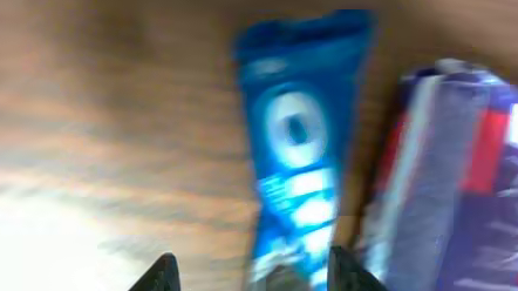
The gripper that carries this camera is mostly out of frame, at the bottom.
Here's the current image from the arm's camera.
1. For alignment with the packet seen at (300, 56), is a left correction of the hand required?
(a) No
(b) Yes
(a)
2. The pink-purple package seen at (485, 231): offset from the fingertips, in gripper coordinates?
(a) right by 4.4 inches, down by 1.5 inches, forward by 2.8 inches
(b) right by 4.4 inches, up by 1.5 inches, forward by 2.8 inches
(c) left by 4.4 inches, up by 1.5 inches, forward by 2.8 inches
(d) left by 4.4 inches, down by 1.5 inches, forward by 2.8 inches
(a)
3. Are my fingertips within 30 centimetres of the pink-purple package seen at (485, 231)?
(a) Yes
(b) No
(a)
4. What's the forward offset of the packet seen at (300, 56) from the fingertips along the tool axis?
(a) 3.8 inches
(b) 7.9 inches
(a)
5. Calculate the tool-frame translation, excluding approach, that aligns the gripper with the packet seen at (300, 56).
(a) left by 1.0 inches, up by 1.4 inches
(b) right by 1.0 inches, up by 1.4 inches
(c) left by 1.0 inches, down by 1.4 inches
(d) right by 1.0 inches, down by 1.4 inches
(b)
